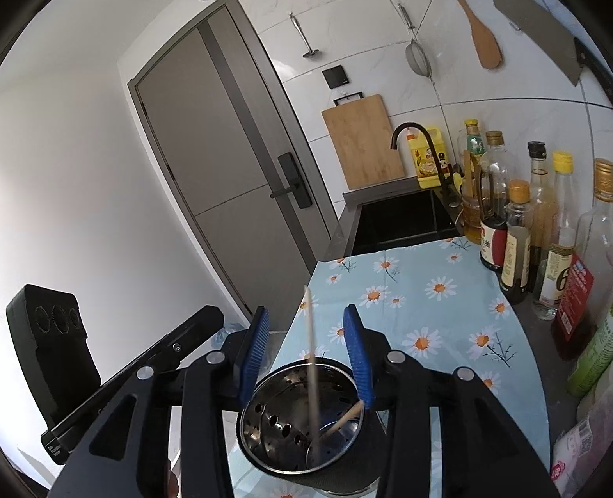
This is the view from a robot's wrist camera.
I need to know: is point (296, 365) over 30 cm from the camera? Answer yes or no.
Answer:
no
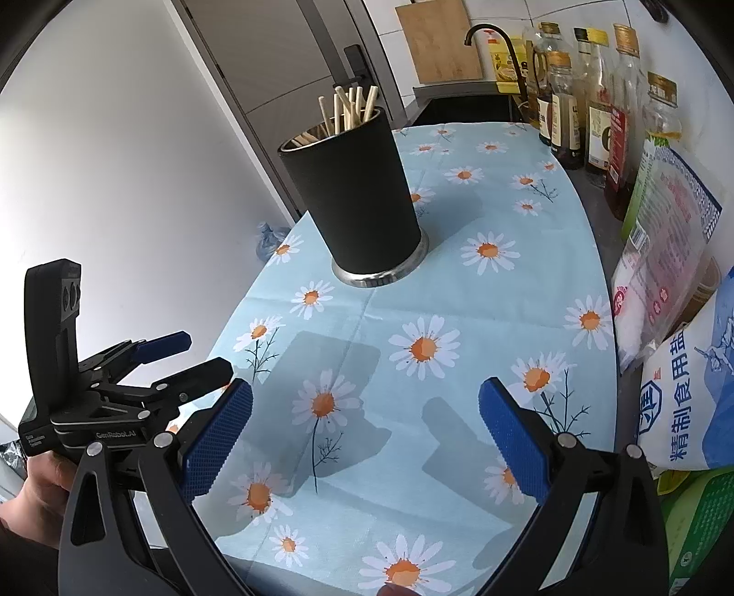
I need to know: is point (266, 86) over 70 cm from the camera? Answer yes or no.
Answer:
yes
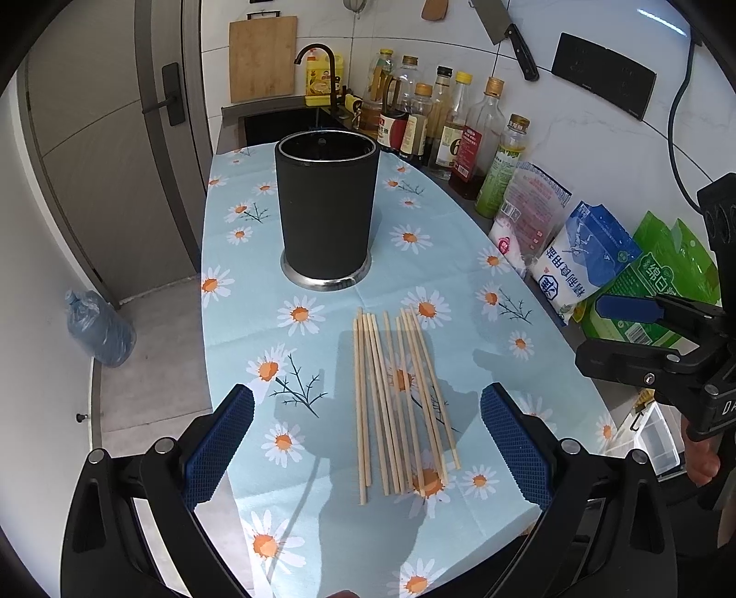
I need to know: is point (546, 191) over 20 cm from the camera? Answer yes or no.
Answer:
yes
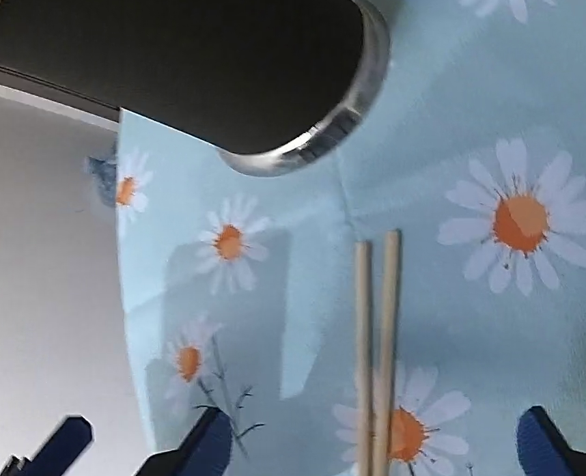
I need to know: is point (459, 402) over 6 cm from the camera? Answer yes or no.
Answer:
yes
